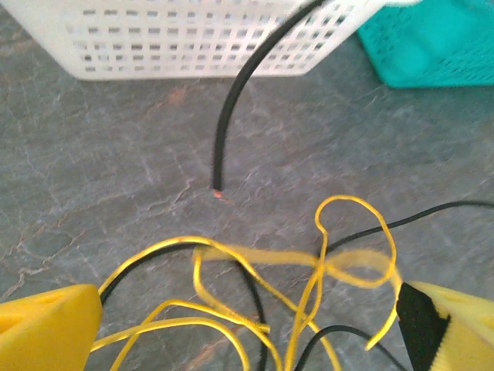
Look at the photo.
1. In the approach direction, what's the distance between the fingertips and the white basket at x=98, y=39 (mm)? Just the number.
116
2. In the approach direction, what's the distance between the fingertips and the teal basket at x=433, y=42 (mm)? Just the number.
176
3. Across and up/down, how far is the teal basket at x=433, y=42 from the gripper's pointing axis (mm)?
135 to the right and 70 up
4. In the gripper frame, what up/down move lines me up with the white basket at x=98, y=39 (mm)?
73 up
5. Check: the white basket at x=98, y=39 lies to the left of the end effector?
Yes
